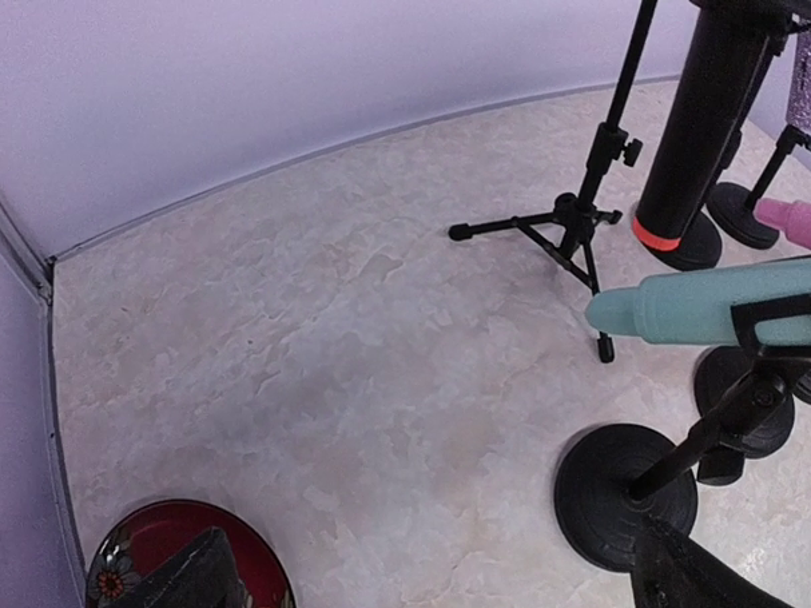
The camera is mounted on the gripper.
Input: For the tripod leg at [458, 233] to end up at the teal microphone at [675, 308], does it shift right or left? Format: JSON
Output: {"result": "right"}
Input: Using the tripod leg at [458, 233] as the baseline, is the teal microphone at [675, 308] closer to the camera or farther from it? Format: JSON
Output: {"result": "closer"}
